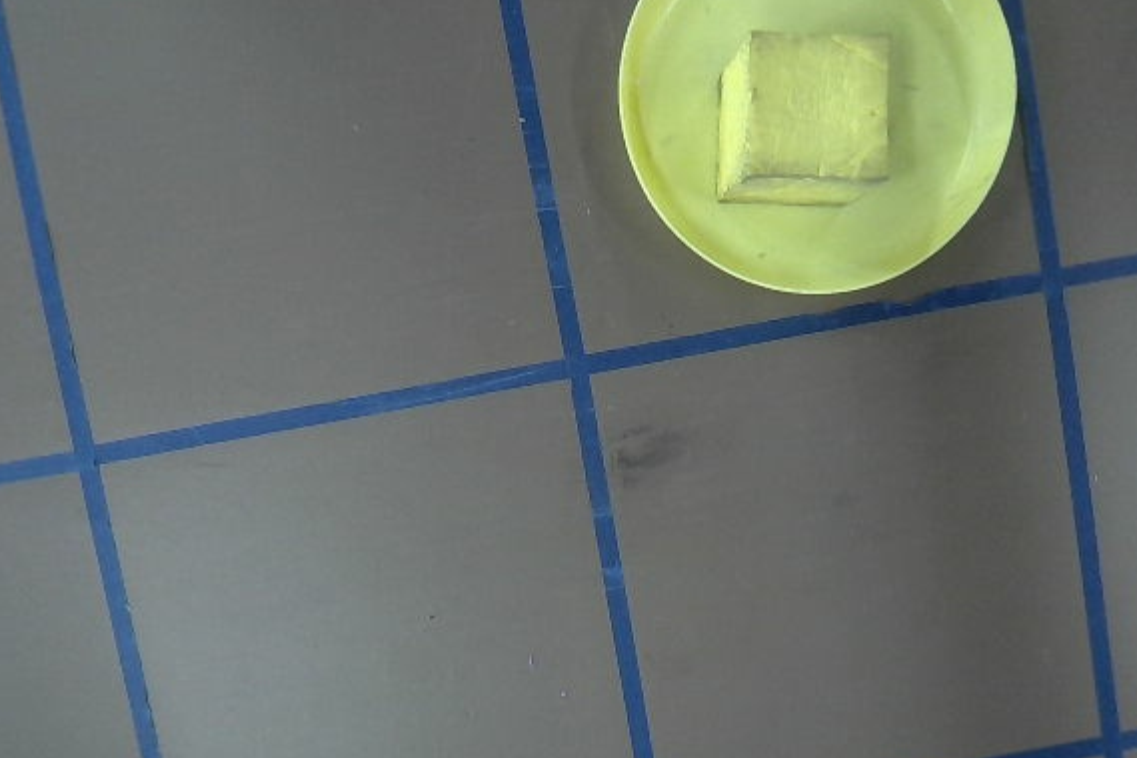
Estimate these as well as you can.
Jaw opening for the block (centimetres)?
7.3
Distance of the yellow plate at (x=952, y=97) relative to the block at (x=802, y=97) (centimetres)?
10.5
